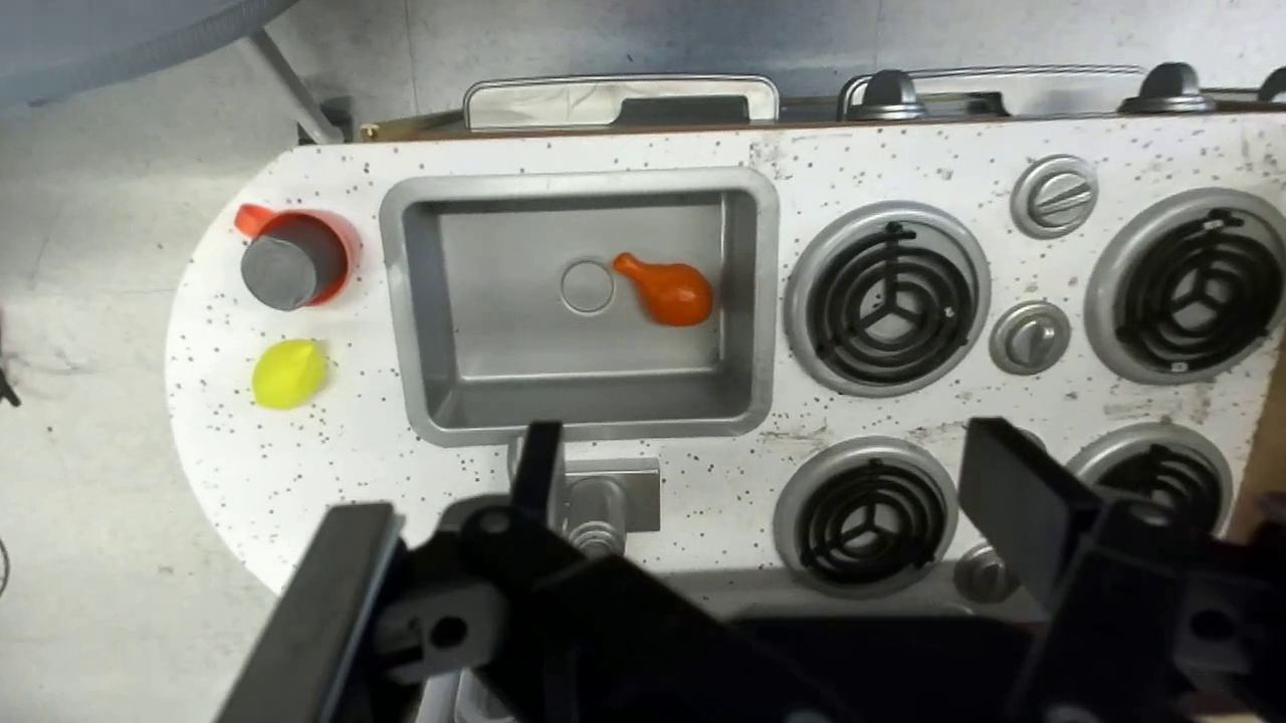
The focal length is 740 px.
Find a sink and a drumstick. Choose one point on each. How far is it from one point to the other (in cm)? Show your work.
Sink: at (518, 326), depth ~ 56.7 cm
Drumstick: at (672, 291), depth ~ 51.2 cm
Difference in the image plane ~ 11.8 cm
Depth difference = 56.7 - 51.2 = 5.5 cm
Straight-line distance = sqrt(difference in the image plane**2 + depth difference**2) = sqrt(11.8**2 + 5.5**2) = 13.0 cm
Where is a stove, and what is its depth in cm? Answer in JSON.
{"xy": [889, 300], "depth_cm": 45.6}
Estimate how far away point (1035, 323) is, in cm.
47.2
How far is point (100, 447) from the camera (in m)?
1.13
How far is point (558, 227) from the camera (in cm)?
54.0
